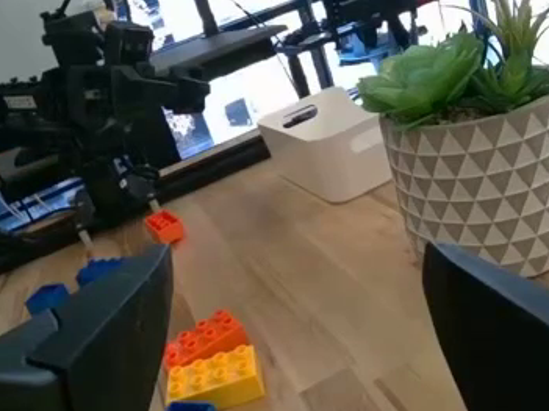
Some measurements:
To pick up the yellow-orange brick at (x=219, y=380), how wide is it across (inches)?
~1.3 in
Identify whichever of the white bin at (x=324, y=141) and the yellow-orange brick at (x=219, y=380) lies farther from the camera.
the white bin
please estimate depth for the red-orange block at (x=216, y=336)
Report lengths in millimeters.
~384 mm
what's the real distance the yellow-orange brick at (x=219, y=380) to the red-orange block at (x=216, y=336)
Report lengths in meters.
~0.049 m
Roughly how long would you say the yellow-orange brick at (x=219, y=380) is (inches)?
~2.5 in
